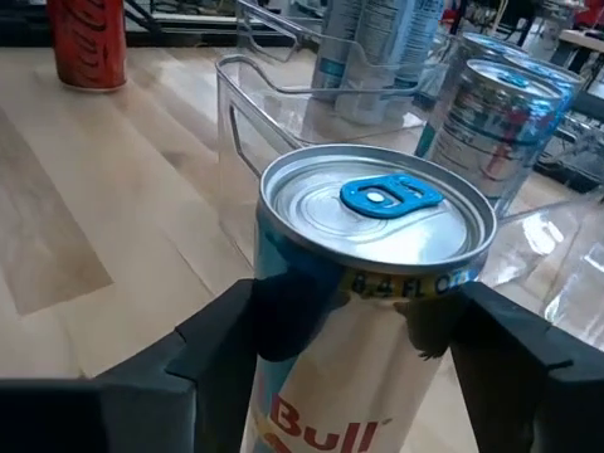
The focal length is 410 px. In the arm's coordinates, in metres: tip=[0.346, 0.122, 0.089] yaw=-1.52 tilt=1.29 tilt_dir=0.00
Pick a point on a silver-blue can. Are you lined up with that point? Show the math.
Silver-blue can: at (366, 290)
Going straight down, the gripper lands at: (340, 298)
Gap right in the image ≈ -0.003 m
Gap up in the image ≈ -0.023 m
Image right, in the arm's axes = (cos(yaw), sin(yaw)) = (cos(-1.52), sin(-1.52)) = (0.051, -0.999)
Image up, in the arm's axes = (-sin(yaw), cos(yaw)) = (0.999, 0.051)
Move = gap right · image right + gap up · image up = -0.003 · (0.051, -0.999) + (-0.023) · (0.999, 0.051) = (-0.023, 0.002) m
Target = tip + move = (0.346, 0.122) + (-0.023, 0.002) = (0.323, 0.124) m
Length of the move = √((-0.023)² + 0.002²) = 0.023 m
Lined up (within 0.02 m)? 0.023 ≥ 0.02, so no
